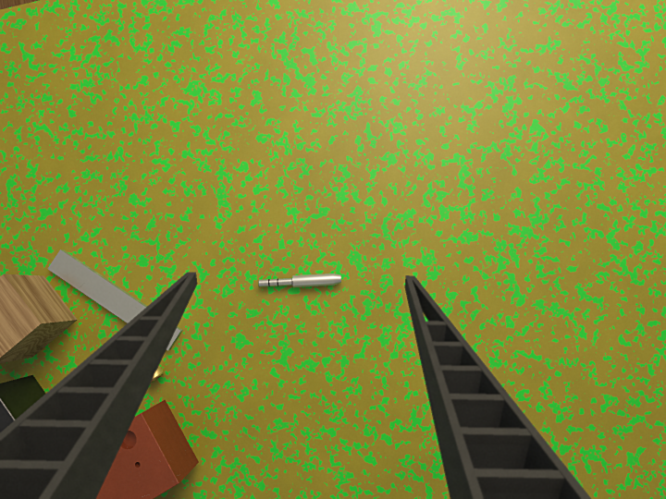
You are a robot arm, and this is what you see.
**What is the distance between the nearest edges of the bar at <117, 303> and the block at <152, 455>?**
~42 mm.

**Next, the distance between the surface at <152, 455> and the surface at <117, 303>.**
~131 mm.

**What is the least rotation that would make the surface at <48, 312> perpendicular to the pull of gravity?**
~90°.

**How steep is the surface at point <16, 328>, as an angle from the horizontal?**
~0°.

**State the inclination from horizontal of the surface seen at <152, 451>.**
~0°.

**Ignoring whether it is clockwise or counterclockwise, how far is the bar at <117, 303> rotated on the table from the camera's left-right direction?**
~33°.

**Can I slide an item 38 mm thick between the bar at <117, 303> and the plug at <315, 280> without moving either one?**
Yes.

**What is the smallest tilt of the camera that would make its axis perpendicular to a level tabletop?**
~6°.

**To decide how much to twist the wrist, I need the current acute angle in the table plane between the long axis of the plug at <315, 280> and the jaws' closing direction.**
~4°.

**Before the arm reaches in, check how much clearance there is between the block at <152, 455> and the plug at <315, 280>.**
~126 mm.

